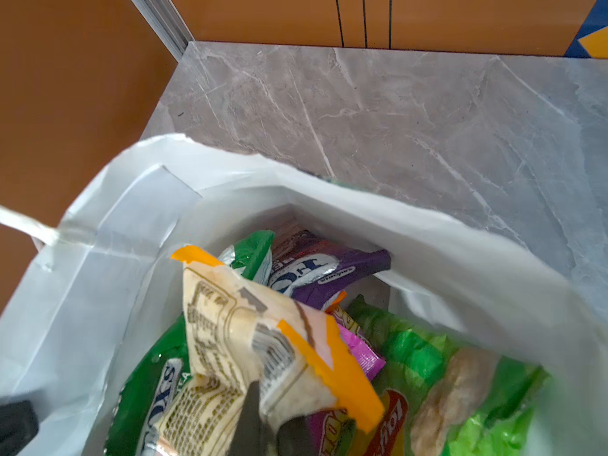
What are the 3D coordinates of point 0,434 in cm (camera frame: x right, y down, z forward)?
(-9.8, 6.2, 8.6)

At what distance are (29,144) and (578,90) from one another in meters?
0.709

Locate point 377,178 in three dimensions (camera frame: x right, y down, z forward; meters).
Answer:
(0.088, -0.058, 0.383)

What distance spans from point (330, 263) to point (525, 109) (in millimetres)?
333

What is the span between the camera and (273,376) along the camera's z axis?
0.080m

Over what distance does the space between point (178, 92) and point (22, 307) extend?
53.7cm

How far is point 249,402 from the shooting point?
8.1cm

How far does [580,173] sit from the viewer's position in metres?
0.333

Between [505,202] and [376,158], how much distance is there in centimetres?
14.3

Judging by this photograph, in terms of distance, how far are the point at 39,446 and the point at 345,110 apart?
1.402ft

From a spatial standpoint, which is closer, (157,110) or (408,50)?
(408,50)

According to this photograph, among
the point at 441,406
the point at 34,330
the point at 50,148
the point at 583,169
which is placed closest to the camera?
the point at 34,330

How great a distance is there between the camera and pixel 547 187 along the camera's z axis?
13.20 inches

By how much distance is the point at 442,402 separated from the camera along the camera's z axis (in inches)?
6.24

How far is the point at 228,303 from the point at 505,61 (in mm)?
452

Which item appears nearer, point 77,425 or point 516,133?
point 77,425

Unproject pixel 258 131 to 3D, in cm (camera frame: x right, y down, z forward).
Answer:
(-7.2, -13.9, 45.3)

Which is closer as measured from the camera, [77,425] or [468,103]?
[77,425]

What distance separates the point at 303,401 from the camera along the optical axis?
78 millimetres

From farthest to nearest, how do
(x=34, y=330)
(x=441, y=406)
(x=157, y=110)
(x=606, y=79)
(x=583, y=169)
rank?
(x=157, y=110) → (x=606, y=79) → (x=583, y=169) → (x=441, y=406) → (x=34, y=330)

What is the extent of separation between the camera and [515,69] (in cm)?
38.3

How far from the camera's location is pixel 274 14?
1.552 ft

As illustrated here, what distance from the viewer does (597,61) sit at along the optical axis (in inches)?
14.30
